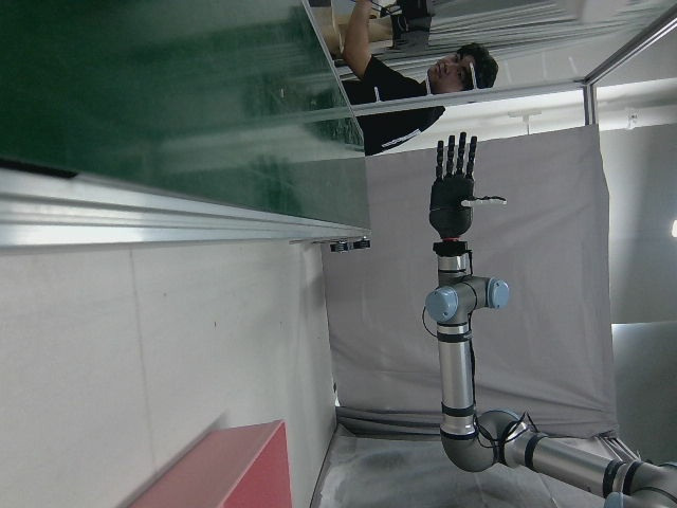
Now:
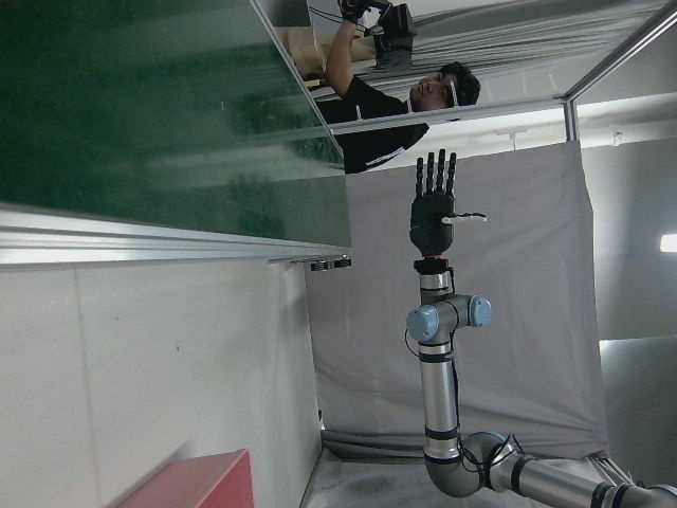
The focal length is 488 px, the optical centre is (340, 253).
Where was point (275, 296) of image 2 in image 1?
[297, 276]
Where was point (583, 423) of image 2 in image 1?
[593, 404]
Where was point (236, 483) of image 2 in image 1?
[275, 452]
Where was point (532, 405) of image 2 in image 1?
[544, 386]
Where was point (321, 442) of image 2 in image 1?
[336, 418]
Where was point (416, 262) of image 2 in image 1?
[435, 245]
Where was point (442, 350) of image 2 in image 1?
[460, 330]
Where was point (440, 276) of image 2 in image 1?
[458, 258]
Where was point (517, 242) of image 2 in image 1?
[533, 226]
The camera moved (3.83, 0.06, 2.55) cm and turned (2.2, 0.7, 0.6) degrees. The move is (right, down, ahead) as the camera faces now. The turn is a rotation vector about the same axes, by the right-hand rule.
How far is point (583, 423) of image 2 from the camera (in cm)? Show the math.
In image 1: (593, 404)
Lens distortion: small
Without the rotation = (593, 404) rotated by (-2.2, -0.7, -0.6) degrees = (590, 421)
Parallax in x = 590 − 583 = 7 px, too small to triangulate
Depth by eye ≈ 157.5 cm
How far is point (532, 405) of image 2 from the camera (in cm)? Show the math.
In image 1: (544, 386)
Lens distortion: small
Without the rotation = (544, 386) rotated by (-2.2, -0.7, -0.6) degrees = (541, 403)
Parallax in x = 541 − 532 = 9 px, too small to triangulate
Depth by eye ≈ 159.5 cm
